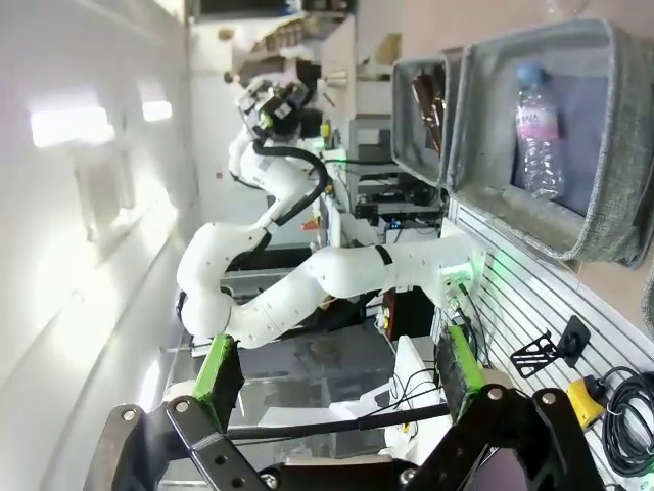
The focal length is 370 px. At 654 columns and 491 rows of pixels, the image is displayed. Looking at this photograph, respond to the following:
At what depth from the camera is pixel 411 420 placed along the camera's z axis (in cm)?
57.5

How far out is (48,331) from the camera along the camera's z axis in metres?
1.59

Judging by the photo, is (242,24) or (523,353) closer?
(523,353)

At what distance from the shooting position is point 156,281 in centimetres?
314.4

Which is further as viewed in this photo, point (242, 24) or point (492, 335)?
point (242, 24)

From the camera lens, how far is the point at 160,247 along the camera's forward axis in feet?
11.00

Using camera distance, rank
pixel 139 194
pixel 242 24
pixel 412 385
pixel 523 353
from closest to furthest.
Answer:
pixel 523 353
pixel 412 385
pixel 139 194
pixel 242 24

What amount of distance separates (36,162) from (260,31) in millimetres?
3766

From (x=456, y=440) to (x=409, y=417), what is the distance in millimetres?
549

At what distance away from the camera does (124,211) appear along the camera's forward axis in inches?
104.68

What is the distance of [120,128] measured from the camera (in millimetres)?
2632

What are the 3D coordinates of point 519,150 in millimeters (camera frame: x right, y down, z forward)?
(275, -145, 471)

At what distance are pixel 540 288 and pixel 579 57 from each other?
460 millimetres

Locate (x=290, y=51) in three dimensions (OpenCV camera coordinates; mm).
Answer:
(-419, -2316, 3869)

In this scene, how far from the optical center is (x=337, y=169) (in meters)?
2.07

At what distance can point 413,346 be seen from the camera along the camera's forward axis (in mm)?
1114

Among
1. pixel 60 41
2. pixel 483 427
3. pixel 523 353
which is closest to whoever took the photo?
pixel 483 427

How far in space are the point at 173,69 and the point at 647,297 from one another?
4.88 metres

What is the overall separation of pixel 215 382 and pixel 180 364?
345.6 centimetres

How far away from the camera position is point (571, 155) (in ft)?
1.20

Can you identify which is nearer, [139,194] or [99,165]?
[99,165]

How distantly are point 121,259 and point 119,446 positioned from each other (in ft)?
9.43

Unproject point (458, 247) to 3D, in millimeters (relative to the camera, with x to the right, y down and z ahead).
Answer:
(313, -14, 856)
